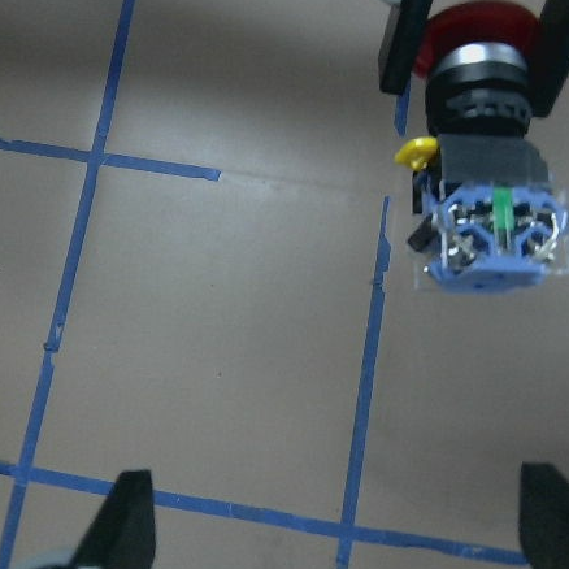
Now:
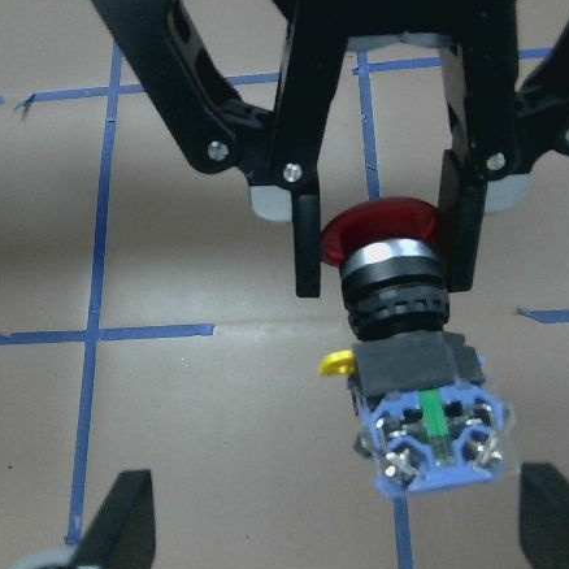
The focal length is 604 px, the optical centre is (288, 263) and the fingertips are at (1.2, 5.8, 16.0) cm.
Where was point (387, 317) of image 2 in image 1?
[474, 117]
